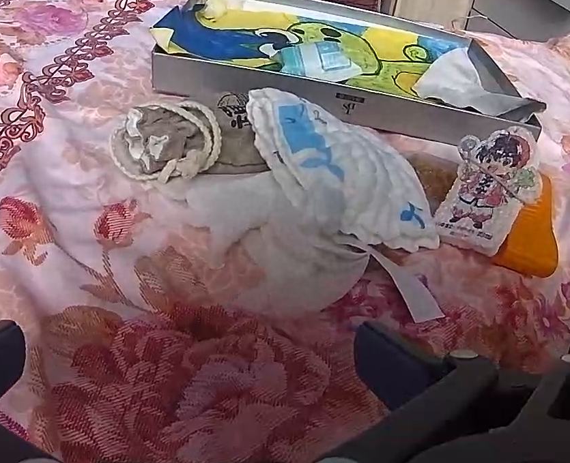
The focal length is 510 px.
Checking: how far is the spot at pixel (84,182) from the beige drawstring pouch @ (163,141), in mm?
59 millimeters

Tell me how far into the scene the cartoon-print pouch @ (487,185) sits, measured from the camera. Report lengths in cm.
33.5 centimeters

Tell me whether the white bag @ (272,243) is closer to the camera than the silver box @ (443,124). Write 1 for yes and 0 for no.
1

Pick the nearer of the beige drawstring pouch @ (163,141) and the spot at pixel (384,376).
The spot at pixel (384,376)

